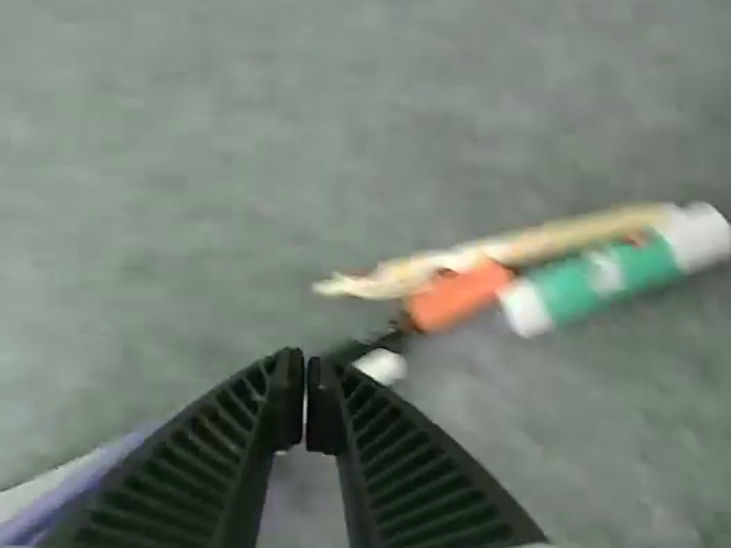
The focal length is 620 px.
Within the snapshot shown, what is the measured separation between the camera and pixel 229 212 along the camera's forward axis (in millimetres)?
307

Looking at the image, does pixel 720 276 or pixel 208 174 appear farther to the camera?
pixel 208 174

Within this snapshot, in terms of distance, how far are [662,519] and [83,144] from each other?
336mm

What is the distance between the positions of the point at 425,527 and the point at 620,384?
0.175m

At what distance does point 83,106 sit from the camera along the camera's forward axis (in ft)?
1.196

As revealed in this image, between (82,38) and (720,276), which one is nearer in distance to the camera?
(720,276)

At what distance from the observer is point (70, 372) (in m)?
0.304

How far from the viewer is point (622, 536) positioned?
0.731 ft

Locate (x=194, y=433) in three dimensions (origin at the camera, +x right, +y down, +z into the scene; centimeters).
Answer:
(-2.9, 2.7, 10.5)

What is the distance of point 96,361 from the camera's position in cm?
30.1

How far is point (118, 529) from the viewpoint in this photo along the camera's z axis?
0.083 m

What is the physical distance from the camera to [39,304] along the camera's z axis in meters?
0.326

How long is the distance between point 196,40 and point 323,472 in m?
0.248

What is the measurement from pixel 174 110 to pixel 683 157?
0.829 ft

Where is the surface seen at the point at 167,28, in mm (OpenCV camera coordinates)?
(-116, -144, 366)

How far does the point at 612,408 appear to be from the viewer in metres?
0.235

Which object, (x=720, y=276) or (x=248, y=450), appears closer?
(x=248, y=450)

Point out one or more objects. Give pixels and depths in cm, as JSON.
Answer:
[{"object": "orange marker", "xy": [455, 301], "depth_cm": 25.8}, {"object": "cream pen", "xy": [525, 244], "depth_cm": 25.7}]
